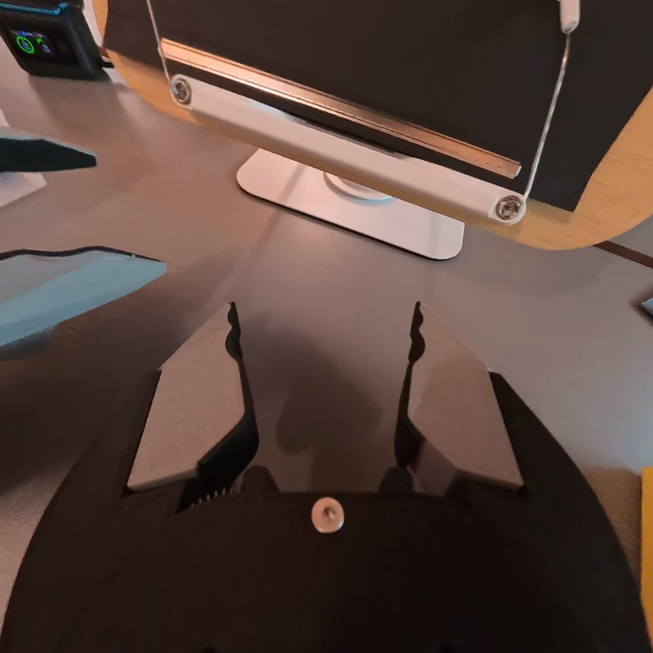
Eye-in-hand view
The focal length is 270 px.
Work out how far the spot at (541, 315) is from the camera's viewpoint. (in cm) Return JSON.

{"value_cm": 23.2}

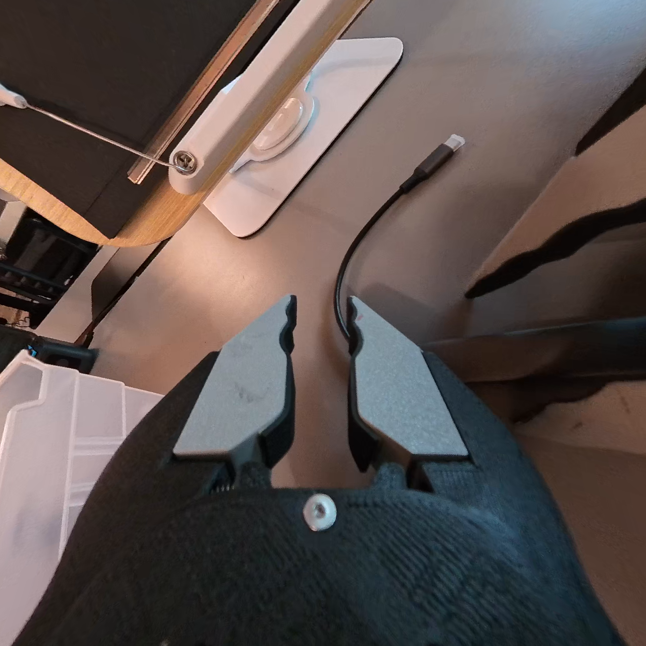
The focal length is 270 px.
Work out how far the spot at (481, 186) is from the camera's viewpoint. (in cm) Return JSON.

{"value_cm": 15.7}

